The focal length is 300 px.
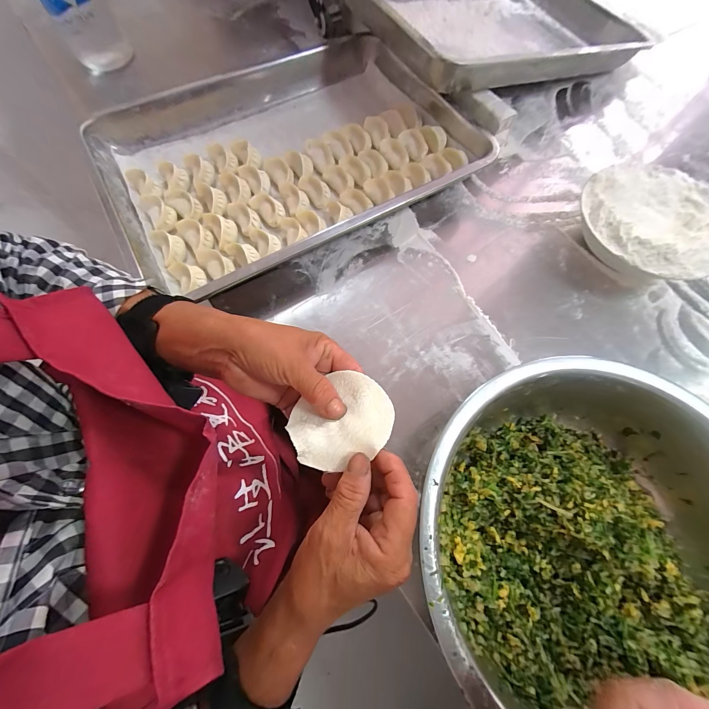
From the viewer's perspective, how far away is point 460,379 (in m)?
0.347

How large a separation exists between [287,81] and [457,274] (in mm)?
432

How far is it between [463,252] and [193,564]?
1.384 ft

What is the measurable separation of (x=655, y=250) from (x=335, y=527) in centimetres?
43.4

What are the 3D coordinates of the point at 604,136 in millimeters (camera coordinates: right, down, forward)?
(407, -354, 492)

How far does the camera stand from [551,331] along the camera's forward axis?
37.0cm

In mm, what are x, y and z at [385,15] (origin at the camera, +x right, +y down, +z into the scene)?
(42, -455, 406)

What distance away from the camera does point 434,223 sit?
1.397 ft

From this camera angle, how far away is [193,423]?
0.189 metres

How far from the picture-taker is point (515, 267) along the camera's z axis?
0.402m

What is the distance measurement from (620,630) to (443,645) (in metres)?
0.158

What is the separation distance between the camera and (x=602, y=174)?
1.262ft

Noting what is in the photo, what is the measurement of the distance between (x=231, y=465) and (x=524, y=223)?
480 millimetres

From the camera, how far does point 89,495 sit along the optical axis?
161 mm

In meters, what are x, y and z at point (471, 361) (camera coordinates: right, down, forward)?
(0.137, 0.008, 0.356)

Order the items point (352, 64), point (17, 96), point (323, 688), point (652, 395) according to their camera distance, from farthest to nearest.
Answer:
point (17, 96) → point (323, 688) → point (352, 64) → point (652, 395)

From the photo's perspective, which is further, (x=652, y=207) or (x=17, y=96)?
(x=17, y=96)

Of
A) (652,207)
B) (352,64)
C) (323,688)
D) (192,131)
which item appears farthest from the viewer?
(323,688)

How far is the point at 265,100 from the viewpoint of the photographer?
49.1 cm

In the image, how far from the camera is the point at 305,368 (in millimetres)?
222

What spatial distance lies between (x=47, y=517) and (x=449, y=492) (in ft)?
0.916

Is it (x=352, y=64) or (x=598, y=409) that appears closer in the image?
(x=598, y=409)
